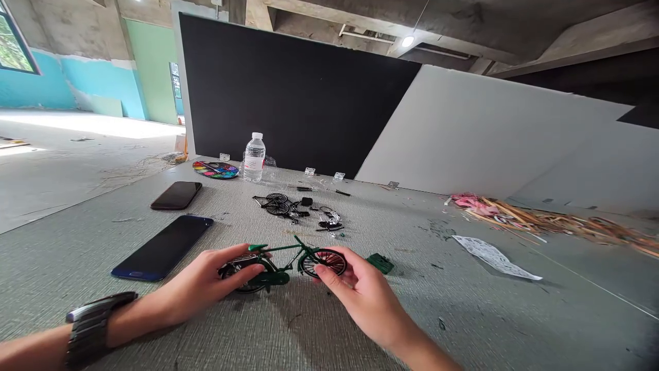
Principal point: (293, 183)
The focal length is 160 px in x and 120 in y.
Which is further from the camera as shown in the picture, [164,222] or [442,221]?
[442,221]

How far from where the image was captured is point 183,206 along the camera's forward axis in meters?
0.397

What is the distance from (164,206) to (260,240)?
0.842ft

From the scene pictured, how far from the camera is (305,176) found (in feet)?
2.416

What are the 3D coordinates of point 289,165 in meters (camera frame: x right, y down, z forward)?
(-0.022, -0.114, 0.783)

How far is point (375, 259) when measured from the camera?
33.0cm

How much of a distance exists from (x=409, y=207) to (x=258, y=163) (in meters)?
0.624

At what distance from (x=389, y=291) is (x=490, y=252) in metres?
0.510

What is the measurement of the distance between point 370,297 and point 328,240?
0.608 feet

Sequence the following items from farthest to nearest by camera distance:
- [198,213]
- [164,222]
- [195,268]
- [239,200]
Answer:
[239,200]
[198,213]
[164,222]
[195,268]

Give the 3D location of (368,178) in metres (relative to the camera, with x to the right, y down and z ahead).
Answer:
(0.385, -0.027, 0.821)

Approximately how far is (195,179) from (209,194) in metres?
0.114

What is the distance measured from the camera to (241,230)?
13.89 inches

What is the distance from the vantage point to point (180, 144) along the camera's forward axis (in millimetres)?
2413

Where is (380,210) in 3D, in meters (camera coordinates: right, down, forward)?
(0.302, 0.130, 0.556)

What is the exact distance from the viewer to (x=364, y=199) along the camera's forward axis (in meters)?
0.615

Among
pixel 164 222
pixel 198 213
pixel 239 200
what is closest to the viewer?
pixel 164 222

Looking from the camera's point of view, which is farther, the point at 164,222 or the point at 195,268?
the point at 164,222

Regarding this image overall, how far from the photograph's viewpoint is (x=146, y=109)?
14.135ft

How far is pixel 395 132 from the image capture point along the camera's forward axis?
2.166 feet

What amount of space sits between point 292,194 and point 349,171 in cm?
39.7

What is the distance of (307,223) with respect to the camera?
0.416 metres
